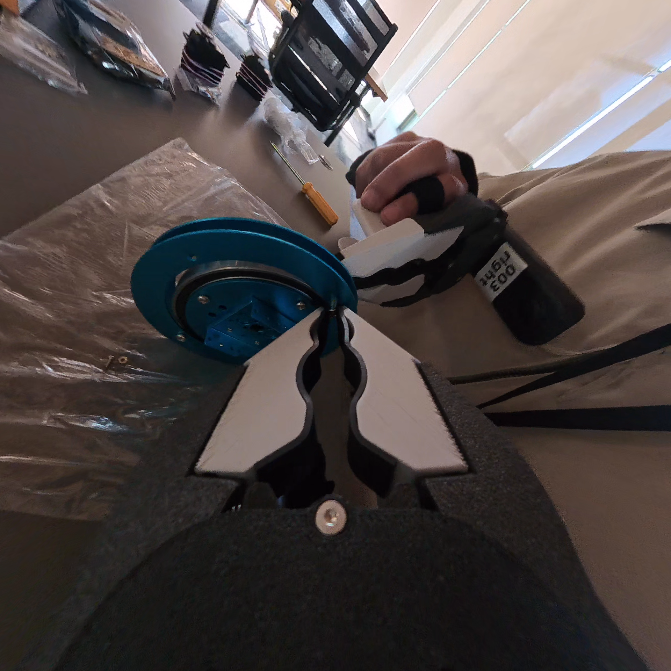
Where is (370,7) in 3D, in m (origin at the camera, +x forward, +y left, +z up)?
(1.480, -0.183, 1.725)

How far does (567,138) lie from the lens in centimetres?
203.9

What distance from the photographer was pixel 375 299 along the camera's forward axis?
7.73 inches

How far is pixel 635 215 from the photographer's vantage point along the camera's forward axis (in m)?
0.23

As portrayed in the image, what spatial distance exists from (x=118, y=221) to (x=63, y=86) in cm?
13.1

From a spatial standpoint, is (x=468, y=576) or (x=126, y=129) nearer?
(x=468, y=576)

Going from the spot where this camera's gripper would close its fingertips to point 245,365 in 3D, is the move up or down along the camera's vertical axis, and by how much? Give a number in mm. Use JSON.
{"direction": "down", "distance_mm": 24}

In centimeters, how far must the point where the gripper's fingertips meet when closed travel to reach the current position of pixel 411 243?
6.0

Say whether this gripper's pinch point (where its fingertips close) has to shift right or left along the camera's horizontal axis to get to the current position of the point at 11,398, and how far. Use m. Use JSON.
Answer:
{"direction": "left", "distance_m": 0.146}

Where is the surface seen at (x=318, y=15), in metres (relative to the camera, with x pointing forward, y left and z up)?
(1.528, 0.092, 1.736)

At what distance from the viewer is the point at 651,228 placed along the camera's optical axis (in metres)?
0.21

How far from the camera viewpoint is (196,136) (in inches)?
12.03

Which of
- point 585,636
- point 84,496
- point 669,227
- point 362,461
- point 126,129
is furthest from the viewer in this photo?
point 126,129

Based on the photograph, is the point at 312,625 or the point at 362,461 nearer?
the point at 312,625

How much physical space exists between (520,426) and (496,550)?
0.629ft

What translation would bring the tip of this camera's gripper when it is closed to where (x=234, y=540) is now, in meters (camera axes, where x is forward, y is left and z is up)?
(-0.104, 0.017, -0.050)

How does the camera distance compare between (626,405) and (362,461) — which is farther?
(626,405)

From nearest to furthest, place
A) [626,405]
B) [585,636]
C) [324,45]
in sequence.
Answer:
[585,636] → [626,405] → [324,45]

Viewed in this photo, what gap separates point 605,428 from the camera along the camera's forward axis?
0.571ft

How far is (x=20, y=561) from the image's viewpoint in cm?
10.9

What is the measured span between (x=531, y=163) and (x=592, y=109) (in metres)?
0.42

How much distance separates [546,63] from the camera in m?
2.39

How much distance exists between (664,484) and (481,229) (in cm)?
17.4

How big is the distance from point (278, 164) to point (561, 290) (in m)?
0.39

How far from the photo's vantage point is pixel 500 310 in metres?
0.23

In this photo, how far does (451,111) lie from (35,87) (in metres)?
4.20

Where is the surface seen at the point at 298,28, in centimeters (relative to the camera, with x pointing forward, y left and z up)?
(159.3, 21.1, 173.9)
